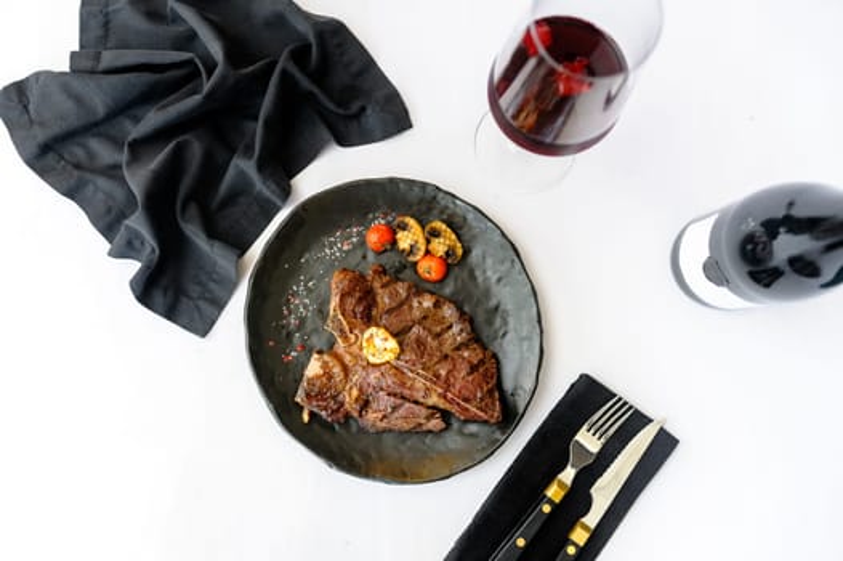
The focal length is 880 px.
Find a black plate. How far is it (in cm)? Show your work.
Pixel: (306, 310)
Opposite edges: (274, 233), (515, 422)
Apparent size = √((515 − 274)² + (422 − 233)²) = 306 px
Real size ≈ 26.1 cm
Depth = focal length × real size / apparent size = 880 × 26.1 / 306 = 75.1 cm
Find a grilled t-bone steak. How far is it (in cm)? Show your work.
Pixel: (417, 366)
Opposite edges: (326, 327), (497, 390)
Apparent size = √((497 − 326)² + (390 − 327)²) = 182 px
Real size ≈ 15.0 cm
Depth = focal length × real size / apparent size = 880 × 15.0 / 182 = 72.5 cm
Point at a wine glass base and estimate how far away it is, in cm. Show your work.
Pixel: (515, 162)
Opposite edges: (475, 145), (560, 183)
Apparent size = √((560 − 475)² + (183 − 145)²) = 93 px
Real size ≈ 8.1 cm
Depth = focal length × real size / apparent size = 880 × 8.1 / 93 = 76.6 cm
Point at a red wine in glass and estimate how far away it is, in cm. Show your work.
Pixel: (558, 87)
Opposite edges: (510, 138), (608, 36)
Apparent size = √((608 − 510)² + (138 − 36)²) = 141 px
Real size ≈ 10.2 cm
Depth = focal length × real size / apparent size = 880 × 10.2 / 141 = 63.7 cm
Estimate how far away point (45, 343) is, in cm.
76.5
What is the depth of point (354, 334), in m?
0.723
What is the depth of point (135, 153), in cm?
76.3
